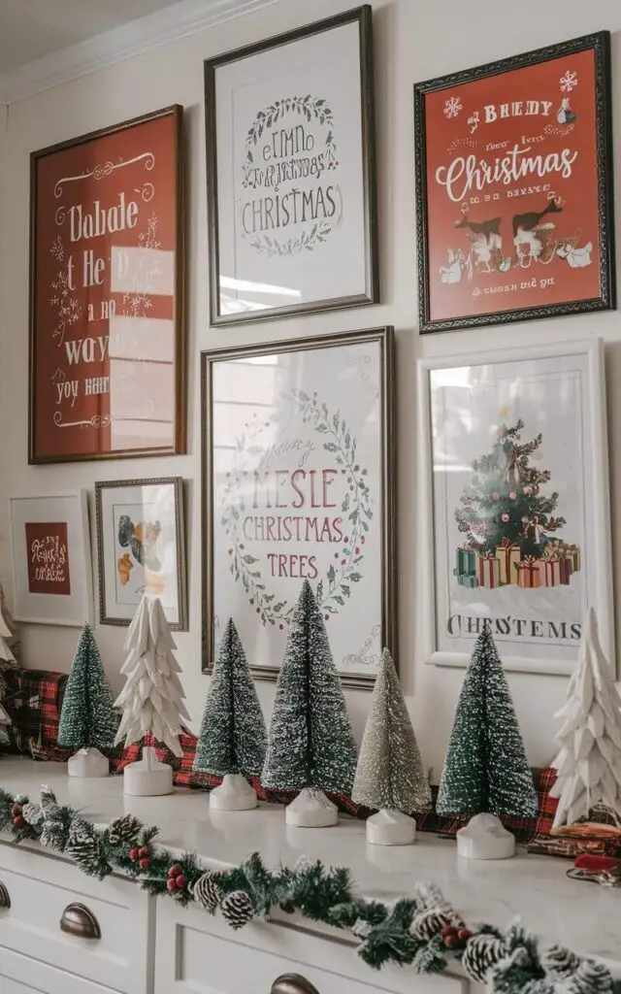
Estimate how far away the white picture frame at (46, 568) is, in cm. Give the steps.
Edge pixels: (48, 495), (54, 626)
True size ≈ 32.7 cm
Size in the image = √((54 - 48)² + (626 - 495)²) = 131 px
Focal length ≈ 1030 px
Distance from the camera = focal length × true size / size in the image = 1030 × 32.7 / 131 = 257.1 cm
